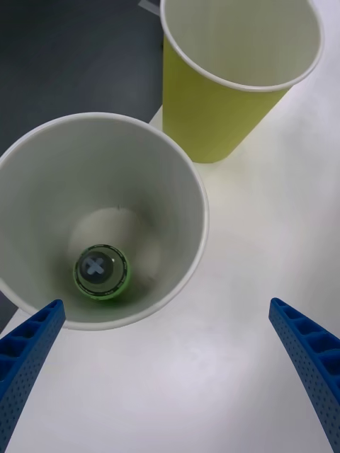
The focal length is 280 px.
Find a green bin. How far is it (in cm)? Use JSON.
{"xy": [212, 107], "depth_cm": 35.8}
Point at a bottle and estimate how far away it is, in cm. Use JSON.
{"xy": [103, 272], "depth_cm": 29.7}
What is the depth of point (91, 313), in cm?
28.3
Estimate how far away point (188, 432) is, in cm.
41.9
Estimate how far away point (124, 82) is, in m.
1.448
